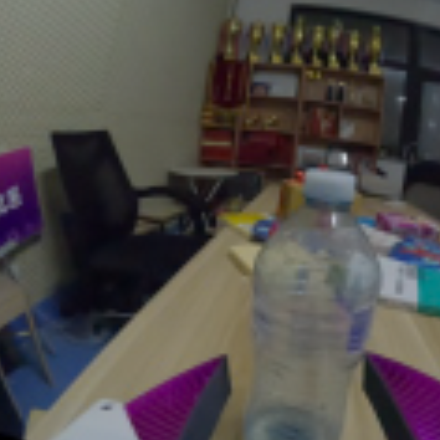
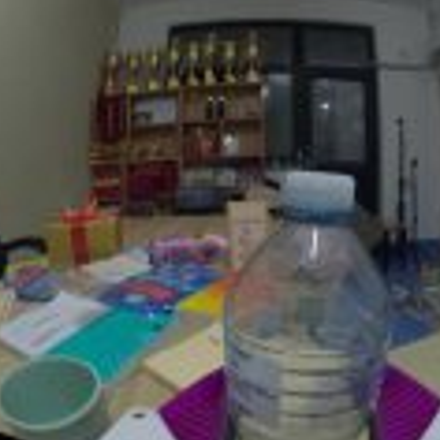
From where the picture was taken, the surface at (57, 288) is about 57 cm away.
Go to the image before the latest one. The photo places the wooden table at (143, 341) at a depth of 34 cm.
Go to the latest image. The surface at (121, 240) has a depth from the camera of 95 cm.
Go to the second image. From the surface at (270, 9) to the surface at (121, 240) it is 334 cm.
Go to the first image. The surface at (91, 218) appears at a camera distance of 130 cm.
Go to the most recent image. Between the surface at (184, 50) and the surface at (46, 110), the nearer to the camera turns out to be the surface at (46, 110).
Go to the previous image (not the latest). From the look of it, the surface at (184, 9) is 231 cm from the camera.
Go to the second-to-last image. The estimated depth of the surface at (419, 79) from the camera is 291 cm.
